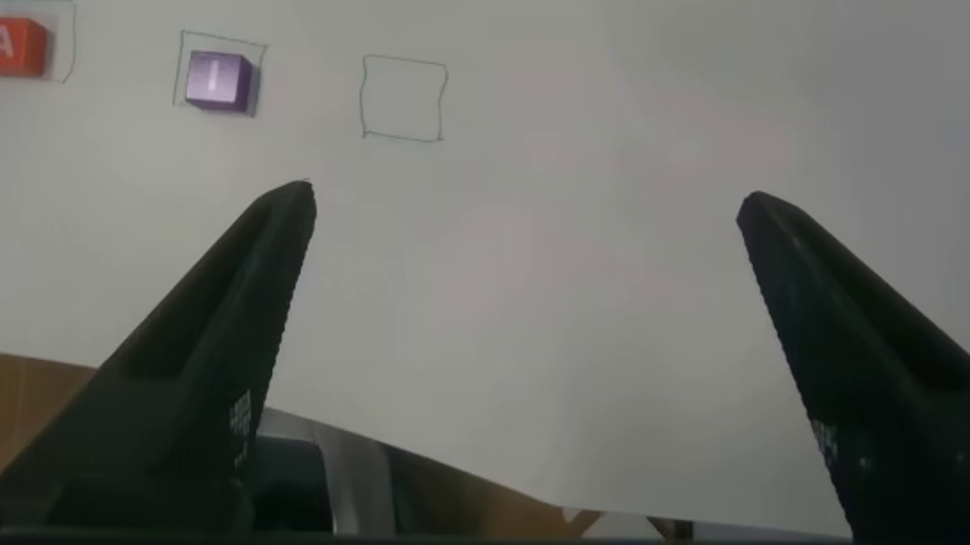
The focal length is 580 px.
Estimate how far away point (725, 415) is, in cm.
33.0
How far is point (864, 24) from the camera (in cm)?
35.0
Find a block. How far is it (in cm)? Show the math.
Pixel: (9, 38)
Edge pixels: (7, 75), (11, 18)
Span in the image = √((11 - 7)² + (75 - 18)²) = 57 px
Real span ≈ 3.2 cm
Distance = focal length · real span / span in the image = 580 · 3.2 / 57 = 32.6 cm
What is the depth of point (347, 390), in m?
0.329
